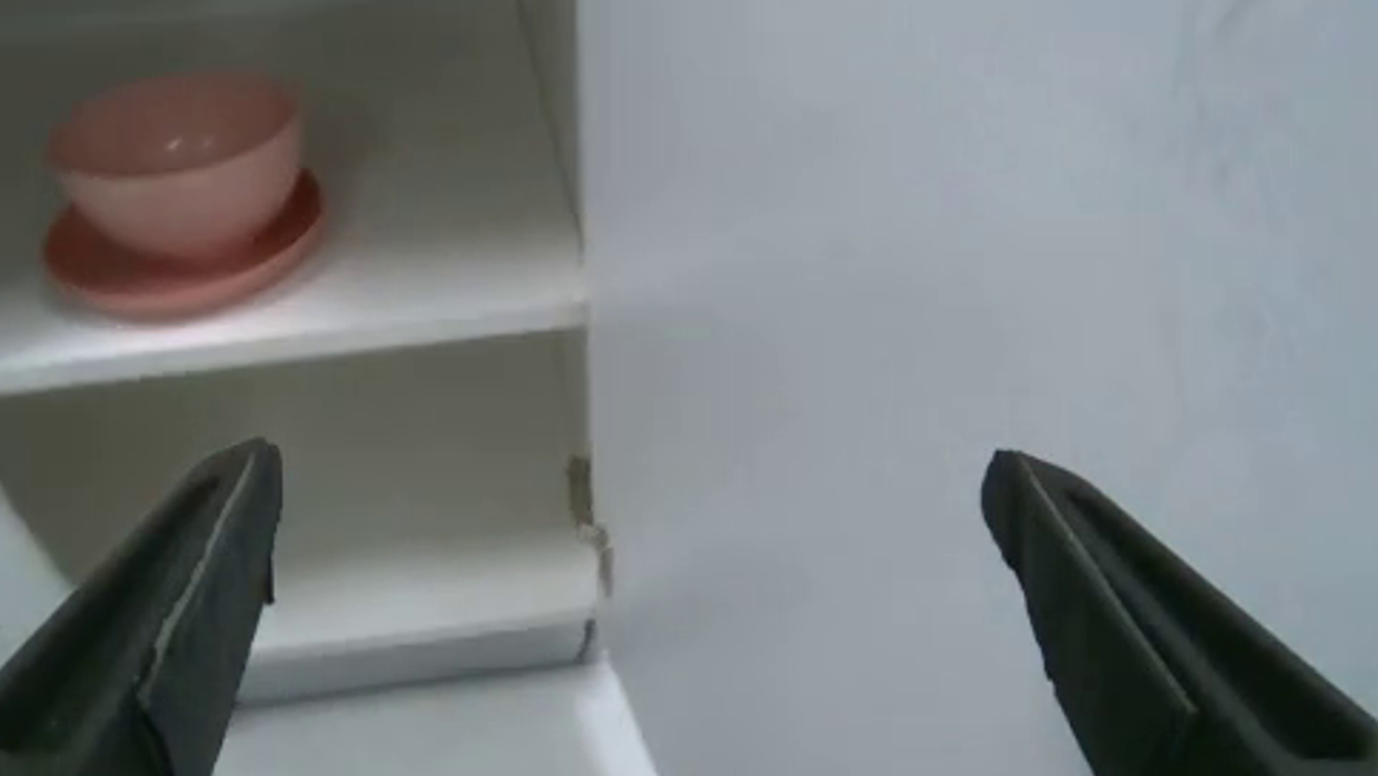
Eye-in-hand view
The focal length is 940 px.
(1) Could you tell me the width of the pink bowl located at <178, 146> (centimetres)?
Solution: 12.5 cm or so.
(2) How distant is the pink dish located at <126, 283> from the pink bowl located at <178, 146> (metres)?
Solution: Best guess: 0.122 m.
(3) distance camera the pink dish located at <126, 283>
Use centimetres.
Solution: The depth is 53.3 cm.
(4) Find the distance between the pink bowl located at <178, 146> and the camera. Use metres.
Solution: It's about 0.597 m away.
